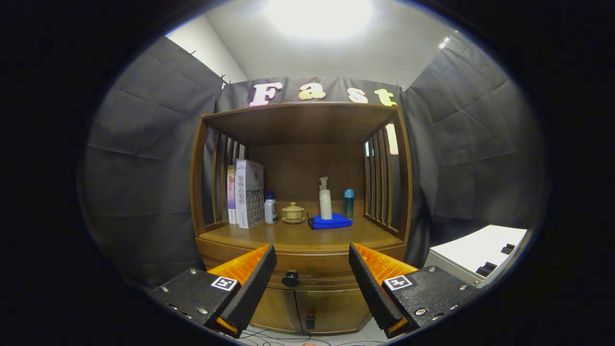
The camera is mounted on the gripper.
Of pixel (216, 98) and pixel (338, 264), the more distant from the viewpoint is pixel (216, 98).
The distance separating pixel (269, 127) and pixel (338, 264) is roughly 18.6 in.
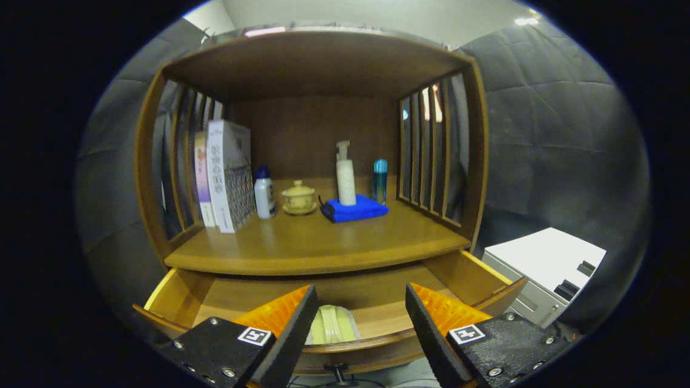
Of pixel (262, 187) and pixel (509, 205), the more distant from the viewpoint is pixel (509, 205).
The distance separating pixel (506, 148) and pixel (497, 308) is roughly 36.5 in.
